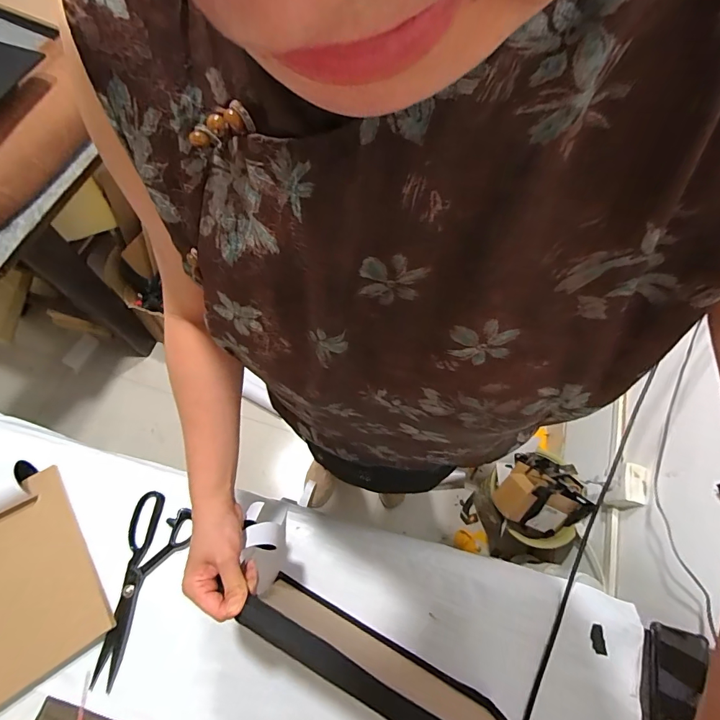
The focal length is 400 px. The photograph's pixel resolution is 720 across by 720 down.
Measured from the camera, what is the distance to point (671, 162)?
5.42 inches

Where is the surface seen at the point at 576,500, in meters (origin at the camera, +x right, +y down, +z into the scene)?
(0.589, 0.383, 1.098)

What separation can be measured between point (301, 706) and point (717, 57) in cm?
73.7

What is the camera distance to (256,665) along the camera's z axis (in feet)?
1.856

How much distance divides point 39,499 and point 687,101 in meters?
0.836

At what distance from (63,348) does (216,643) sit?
1.417m

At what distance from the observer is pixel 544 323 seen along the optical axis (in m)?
0.200

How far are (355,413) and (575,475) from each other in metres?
1.063

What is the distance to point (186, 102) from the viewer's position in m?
0.193

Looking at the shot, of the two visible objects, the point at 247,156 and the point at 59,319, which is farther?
the point at 59,319

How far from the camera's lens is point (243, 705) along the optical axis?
54.3 centimetres

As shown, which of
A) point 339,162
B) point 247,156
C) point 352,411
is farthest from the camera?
point 352,411

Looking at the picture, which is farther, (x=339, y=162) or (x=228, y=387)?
(x=228, y=387)

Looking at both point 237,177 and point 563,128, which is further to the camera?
point 237,177

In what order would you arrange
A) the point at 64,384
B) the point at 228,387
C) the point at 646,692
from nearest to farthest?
the point at 228,387 < the point at 646,692 < the point at 64,384

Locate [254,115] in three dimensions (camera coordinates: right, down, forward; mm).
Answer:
(-47, -108, 179)

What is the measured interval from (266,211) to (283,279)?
3.7 centimetres

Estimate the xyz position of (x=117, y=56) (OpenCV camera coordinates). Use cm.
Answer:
(-11.7, -14.6, 19.4)

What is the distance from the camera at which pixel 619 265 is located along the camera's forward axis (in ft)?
0.545

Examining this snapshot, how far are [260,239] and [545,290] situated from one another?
0.478 ft

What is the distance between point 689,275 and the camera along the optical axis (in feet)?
0.536

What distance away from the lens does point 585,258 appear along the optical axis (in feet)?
0.571

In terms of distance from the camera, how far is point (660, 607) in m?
0.756
